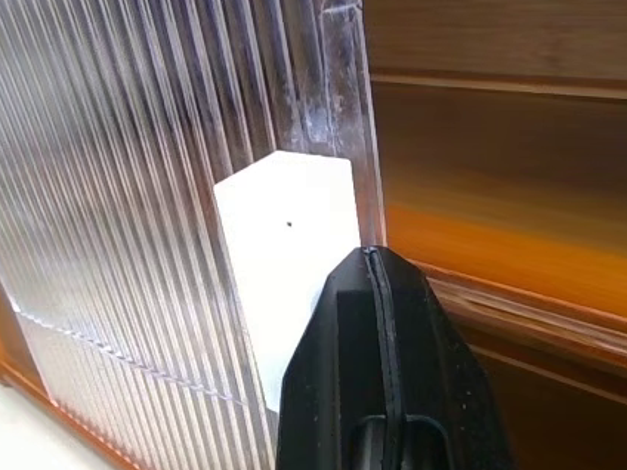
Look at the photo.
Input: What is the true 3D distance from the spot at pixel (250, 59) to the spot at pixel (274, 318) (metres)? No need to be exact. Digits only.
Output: 0.05
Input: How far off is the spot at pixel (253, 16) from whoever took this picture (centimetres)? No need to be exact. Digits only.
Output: 11
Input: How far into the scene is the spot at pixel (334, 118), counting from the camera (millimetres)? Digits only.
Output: 114
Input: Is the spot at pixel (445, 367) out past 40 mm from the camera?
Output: Yes.
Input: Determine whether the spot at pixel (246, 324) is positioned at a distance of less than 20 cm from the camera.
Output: Yes.
